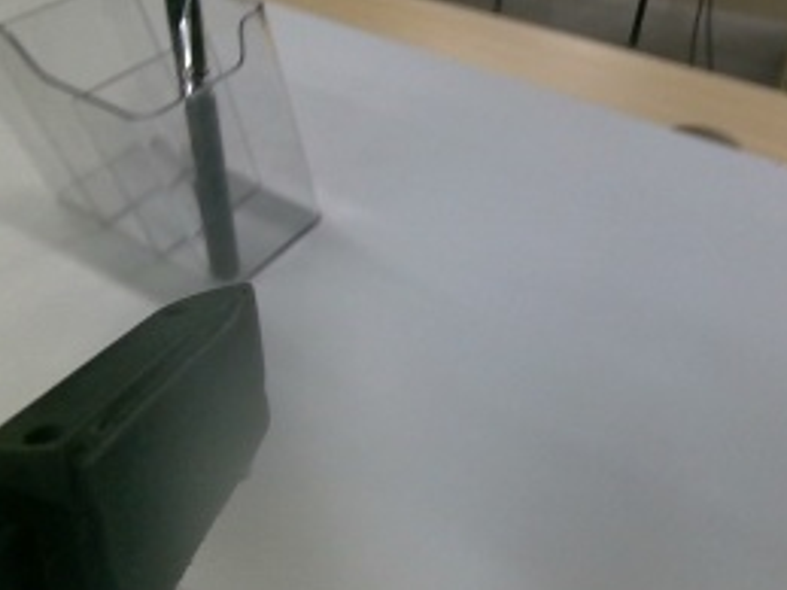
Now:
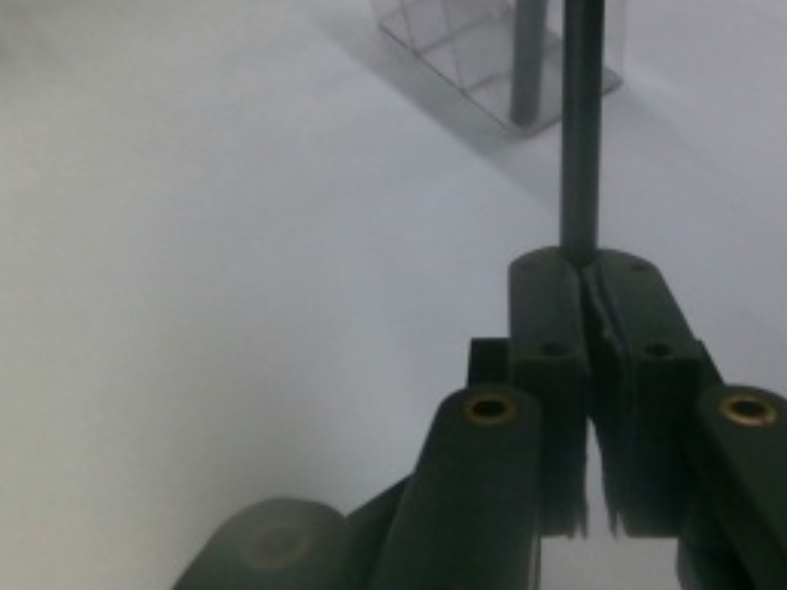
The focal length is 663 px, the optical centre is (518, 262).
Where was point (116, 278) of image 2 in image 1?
out of view
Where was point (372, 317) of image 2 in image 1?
hidden
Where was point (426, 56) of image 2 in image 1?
[116, 224]
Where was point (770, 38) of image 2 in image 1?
[447, 154]
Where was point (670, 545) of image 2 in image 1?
out of view
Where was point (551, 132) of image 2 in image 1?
[256, 278]
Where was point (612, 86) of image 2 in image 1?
[311, 223]
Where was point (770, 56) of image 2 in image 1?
[449, 170]
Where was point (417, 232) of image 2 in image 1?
hidden
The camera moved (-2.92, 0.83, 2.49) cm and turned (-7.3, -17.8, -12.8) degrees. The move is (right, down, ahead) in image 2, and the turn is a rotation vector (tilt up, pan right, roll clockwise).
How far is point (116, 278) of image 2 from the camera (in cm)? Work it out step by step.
Match in image 1: out of view, so can't triangulate
Depth ≈ 24.5 cm
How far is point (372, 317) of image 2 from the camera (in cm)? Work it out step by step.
Match in image 1: hidden, so can't triangulate
Depth ≈ 22.3 cm
